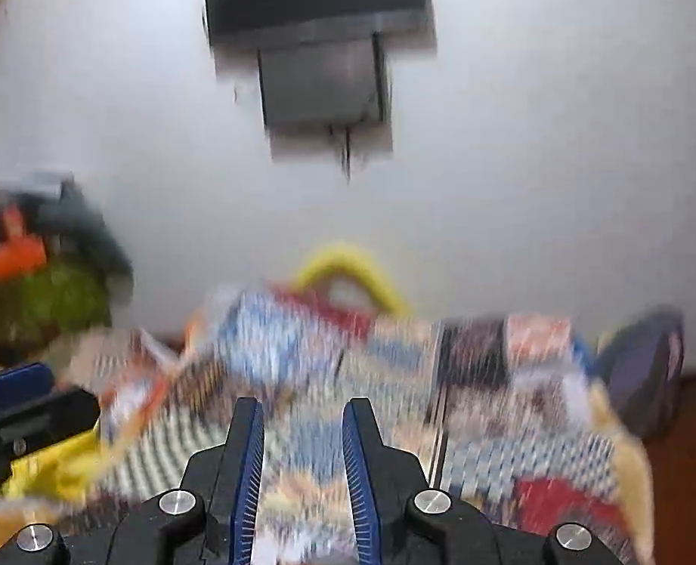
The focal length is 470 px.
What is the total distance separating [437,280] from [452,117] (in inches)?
21.72

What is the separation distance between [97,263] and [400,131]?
128.2cm

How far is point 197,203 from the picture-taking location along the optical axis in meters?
1.68

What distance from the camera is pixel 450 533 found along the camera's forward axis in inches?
2.75

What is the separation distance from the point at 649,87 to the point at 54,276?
7.337 feet

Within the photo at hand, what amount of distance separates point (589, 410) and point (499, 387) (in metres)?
0.17

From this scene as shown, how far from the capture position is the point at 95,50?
5.054 ft

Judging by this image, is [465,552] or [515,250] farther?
[515,250]

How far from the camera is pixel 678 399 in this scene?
57.14 inches

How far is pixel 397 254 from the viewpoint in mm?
1596

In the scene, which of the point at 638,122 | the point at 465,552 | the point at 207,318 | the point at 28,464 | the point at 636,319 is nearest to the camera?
the point at 465,552

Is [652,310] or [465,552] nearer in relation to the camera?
[465,552]

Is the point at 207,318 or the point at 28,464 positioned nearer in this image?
the point at 28,464

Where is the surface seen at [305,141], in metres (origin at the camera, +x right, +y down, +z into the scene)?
(-0.136, -0.477, 1.530)

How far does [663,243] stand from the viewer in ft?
4.52

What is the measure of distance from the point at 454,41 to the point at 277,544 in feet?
4.74

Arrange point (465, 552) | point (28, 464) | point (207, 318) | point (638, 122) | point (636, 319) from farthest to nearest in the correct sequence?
point (636, 319) → point (638, 122) → point (207, 318) → point (28, 464) → point (465, 552)

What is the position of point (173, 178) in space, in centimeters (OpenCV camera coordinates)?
(-65.5, -40.1, 165.9)

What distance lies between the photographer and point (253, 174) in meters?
1.60

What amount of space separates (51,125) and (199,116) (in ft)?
2.55

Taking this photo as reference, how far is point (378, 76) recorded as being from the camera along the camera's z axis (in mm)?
1350

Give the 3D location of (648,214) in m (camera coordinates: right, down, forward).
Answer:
(1.046, -0.241, 1.361)

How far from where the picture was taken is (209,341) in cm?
82.2
